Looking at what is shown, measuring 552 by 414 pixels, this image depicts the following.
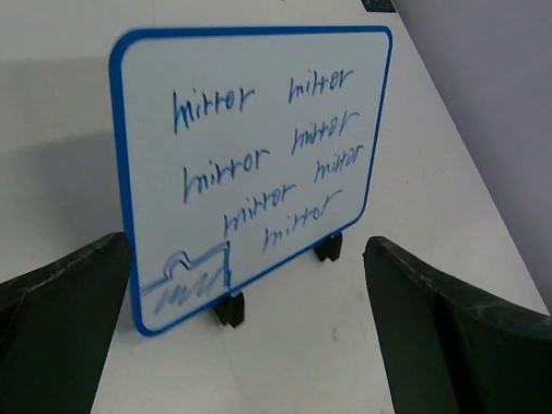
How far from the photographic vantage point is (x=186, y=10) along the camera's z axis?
1.517ft

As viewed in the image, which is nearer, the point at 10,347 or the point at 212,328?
the point at 10,347

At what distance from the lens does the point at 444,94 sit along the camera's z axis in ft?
2.768

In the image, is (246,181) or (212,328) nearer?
(246,181)

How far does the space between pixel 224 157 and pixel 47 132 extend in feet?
0.482

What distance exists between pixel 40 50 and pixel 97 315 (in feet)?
1.019

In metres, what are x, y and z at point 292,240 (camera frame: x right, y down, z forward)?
(0.015, 0.032, 0.412)

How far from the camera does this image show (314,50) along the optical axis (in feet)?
1.117

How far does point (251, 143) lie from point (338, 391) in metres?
0.270

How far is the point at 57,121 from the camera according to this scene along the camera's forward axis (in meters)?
0.337

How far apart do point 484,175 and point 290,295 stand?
1.919ft

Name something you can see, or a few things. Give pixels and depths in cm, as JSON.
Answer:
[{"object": "whiteboard", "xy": [253, 165], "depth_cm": 33.4}]

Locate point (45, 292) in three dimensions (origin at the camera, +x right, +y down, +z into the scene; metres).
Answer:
(-0.052, 0.019, 0.094)

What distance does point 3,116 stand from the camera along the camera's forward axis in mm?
313

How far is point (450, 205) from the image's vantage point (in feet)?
2.259

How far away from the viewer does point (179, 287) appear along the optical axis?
320mm

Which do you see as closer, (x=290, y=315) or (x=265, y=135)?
(x=265, y=135)

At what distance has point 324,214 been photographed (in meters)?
0.440
